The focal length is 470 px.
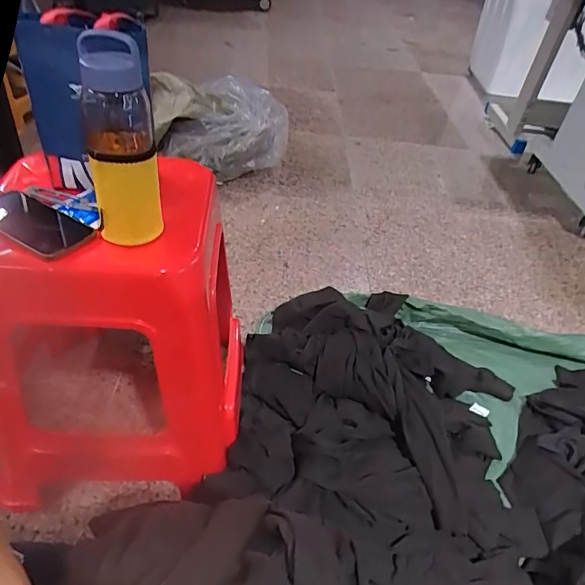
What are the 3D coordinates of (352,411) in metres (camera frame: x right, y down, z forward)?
(0.121, 0.239, 0.946)

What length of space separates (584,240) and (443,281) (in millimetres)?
596

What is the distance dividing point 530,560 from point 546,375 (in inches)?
18.35

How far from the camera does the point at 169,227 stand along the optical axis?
0.607 meters

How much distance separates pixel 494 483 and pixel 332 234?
0.821 meters

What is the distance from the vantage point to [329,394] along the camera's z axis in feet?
3.212

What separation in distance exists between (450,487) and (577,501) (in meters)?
0.225

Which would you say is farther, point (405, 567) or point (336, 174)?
point (336, 174)

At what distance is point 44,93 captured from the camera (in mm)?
558

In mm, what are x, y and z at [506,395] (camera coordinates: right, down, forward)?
(485, 235, 1065)

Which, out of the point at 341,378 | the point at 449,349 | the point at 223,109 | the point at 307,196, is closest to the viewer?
the point at 341,378

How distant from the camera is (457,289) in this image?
51.49 inches

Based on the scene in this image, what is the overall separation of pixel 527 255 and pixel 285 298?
0.825 metres

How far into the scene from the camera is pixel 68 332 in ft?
3.421

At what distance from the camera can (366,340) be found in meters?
1.040

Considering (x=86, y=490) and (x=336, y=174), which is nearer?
(x=86, y=490)

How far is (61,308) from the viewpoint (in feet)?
1.887

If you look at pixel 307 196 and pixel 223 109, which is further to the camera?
pixel 307 196

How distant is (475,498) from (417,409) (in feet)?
0.606

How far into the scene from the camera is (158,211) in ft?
1.854

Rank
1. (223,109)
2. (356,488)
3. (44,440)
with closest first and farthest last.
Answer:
(44,440) < (356,488) < (223,109)

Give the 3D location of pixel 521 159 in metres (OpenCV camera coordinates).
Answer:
(0.936, -0.545, 1.918)

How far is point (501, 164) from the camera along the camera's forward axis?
1943 millimetres
